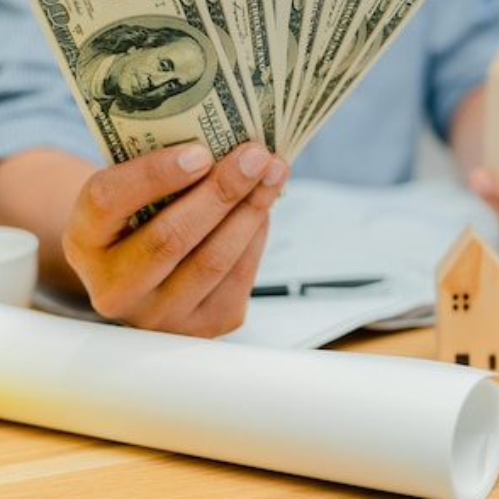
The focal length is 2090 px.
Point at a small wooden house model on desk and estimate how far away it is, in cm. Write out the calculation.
Pixel: (476, 308)
Endpoints: (465, 228), (486, 369)
Size in pixels = √((486 − 465)² + (369 − 228)²) = 143 px
True size ≈ 8.0 cm
Depth = focal length × true size ÷ size in pixels = 2090 × 8.0 ÷ 143 = 116.9 cm
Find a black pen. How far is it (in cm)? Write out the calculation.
Pixel: (309, 287)
Endpoints: (252, 292), (382, 280)
Size in pixels = √((382 − 252)² + (292 − 280)²) = 131 px
True size ≈ 8.0 cm
Depth = focal length × true size ÷ size in pixels = 2090 × 8.0 ÷ 131 = 127.6 cm
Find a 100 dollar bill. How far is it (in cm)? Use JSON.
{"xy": [134, 41], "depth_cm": 106.9}
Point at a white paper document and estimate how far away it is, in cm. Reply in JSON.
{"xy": [414, 252], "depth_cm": 137.7}
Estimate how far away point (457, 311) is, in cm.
117.6
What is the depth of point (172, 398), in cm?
106.9
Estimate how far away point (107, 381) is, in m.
1.087
